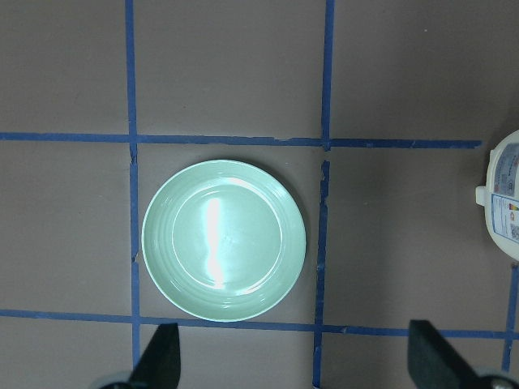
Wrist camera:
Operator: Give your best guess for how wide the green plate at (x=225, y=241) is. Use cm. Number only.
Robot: 21.0
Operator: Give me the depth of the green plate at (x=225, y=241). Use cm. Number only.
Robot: 48.7
